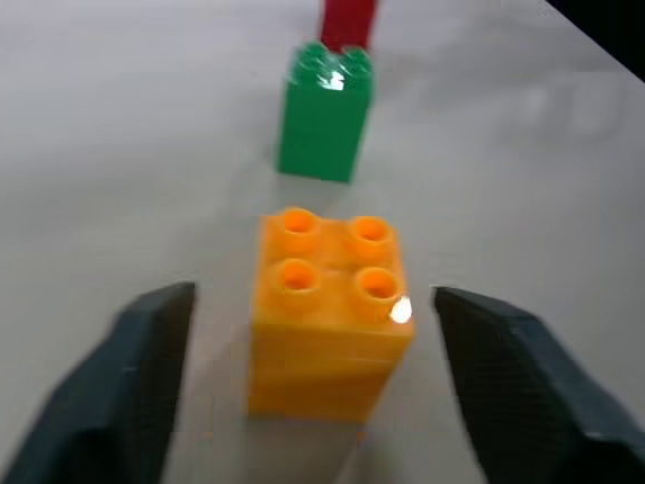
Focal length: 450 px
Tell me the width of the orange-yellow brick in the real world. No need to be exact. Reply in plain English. My estimate is 3 cm.
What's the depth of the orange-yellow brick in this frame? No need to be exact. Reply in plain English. 9 cm from the camera.
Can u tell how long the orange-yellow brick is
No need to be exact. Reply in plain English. Roughly 5 cm at its longest.
